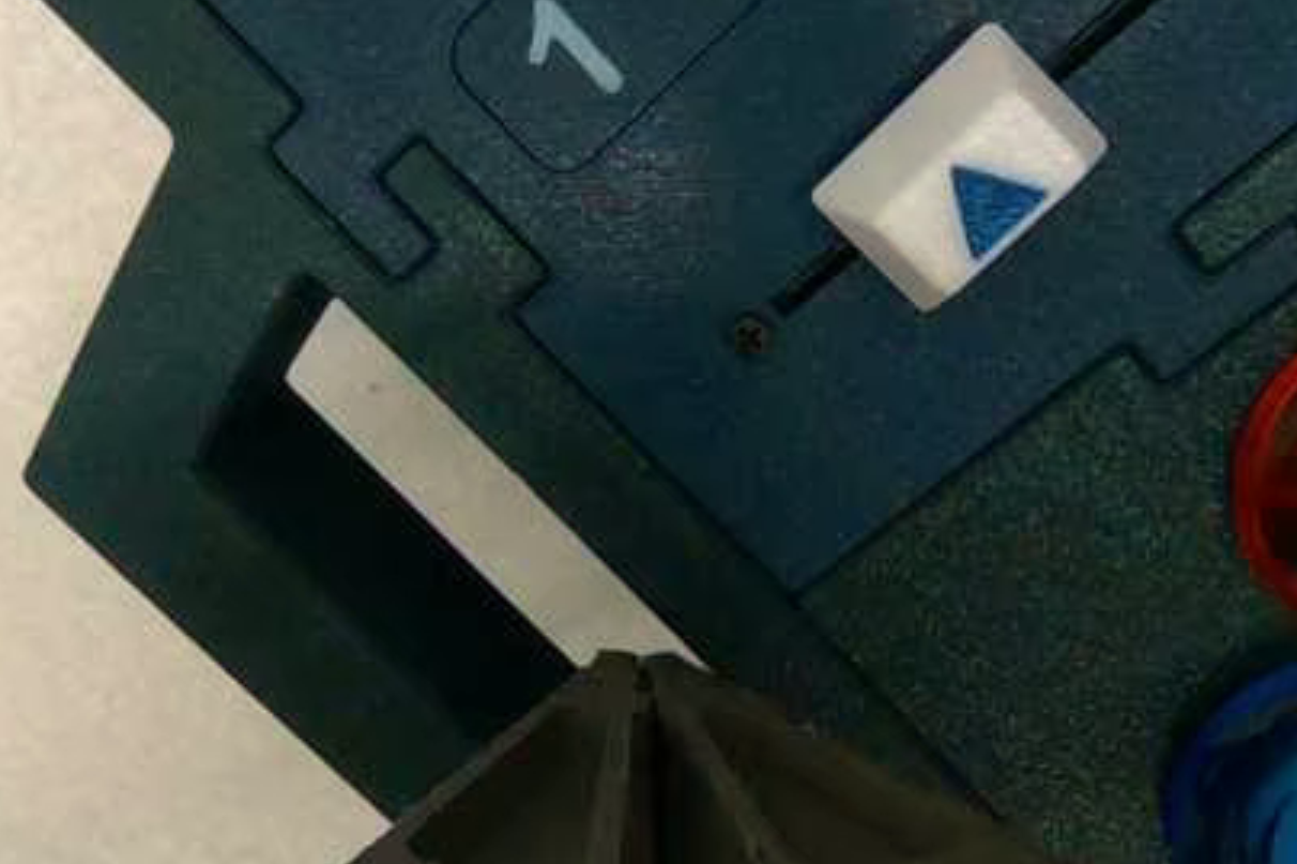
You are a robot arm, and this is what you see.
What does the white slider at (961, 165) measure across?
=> roughly 1.8 cm
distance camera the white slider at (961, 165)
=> The white slider at (961, 165) sits about 9.8 cm away.
